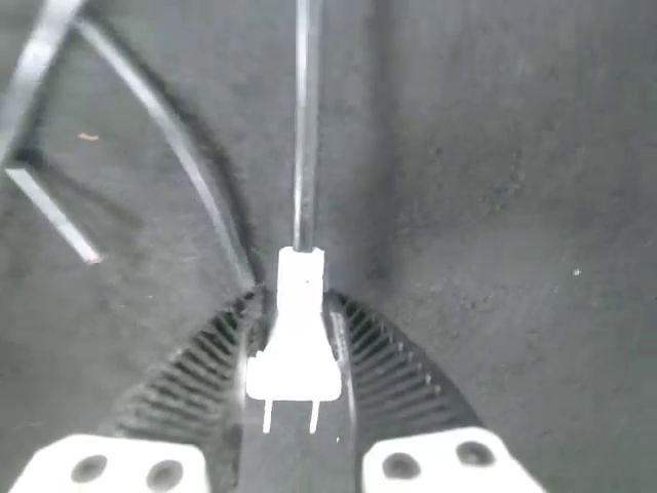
Between the black cloth table at (513, 154) and the surface at (601, 189), the distance is 27 mm.
The surface at (343, 155) lies at roughly 134 mm from the camera.
Of the pair the black cloth table at (513, 154) and the surface at (66, 466), the one farther out is the black cloth table at (513, 154).
